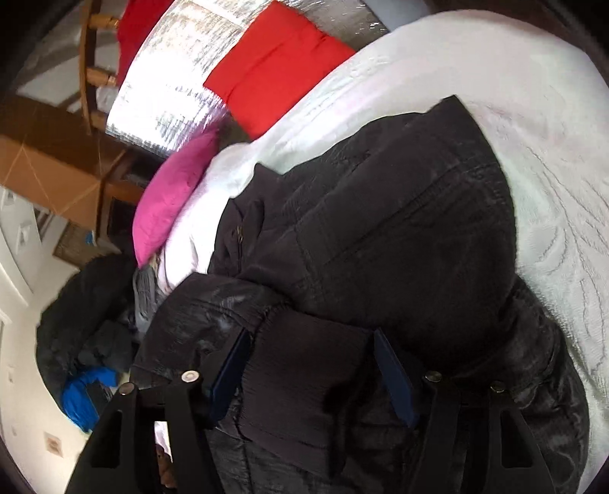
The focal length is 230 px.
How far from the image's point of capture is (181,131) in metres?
0.727

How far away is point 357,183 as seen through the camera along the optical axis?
14.2cm

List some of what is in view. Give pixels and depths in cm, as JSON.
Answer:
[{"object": "ribbed black cuff", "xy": [304, 364], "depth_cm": 12.5}]

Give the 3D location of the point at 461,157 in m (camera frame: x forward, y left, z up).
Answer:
(0.089, -0.076, 0.054)

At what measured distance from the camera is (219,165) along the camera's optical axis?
1.720 ft

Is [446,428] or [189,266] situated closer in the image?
[446,428]

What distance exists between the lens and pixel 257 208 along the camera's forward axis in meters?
0.296

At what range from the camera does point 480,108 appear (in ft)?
0.399

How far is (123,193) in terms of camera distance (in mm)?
696

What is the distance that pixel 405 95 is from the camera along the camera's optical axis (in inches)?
7.43

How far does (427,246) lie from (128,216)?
1086mm

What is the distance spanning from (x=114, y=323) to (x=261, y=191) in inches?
27.28

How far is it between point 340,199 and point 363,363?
4.09 inches

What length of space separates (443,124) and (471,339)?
0.114 metres

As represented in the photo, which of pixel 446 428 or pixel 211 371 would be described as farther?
pixel 211 371

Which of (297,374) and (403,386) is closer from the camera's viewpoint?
(403,386)

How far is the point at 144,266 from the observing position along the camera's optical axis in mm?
668

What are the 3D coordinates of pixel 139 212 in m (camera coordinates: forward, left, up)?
(0.555, 0.503, 0.163)
